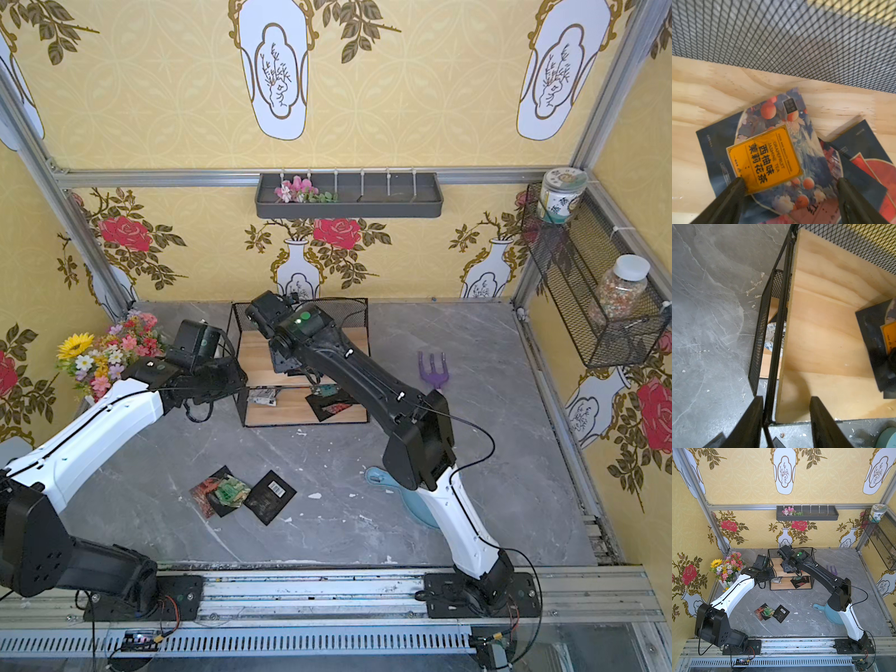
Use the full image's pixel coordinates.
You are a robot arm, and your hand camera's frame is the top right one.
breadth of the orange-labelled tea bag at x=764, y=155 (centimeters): 8.9
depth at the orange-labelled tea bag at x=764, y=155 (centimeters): 9.9
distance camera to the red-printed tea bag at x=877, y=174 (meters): 0.106
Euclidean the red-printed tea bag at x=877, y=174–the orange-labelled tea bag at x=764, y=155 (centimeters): 9.5
